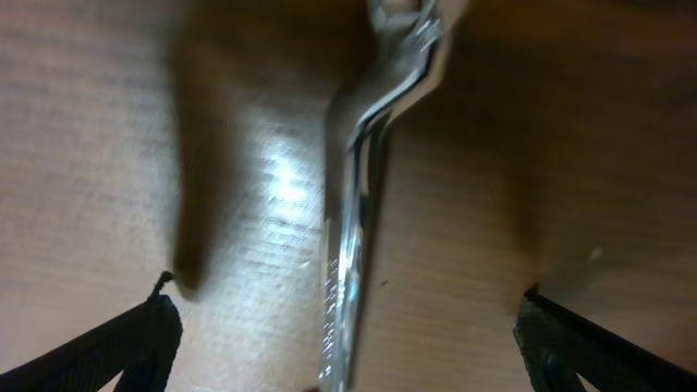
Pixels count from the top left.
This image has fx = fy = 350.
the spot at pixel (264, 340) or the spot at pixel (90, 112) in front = the spot at pixel (90, 112)
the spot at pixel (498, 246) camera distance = 0.085m
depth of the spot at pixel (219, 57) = 0.064m
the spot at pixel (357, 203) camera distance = 0.080m
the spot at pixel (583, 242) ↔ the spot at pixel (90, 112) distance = 0.112m
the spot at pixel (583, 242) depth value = 0.082m
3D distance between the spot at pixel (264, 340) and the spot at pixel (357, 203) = 0.061m
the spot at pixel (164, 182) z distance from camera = 0.080m
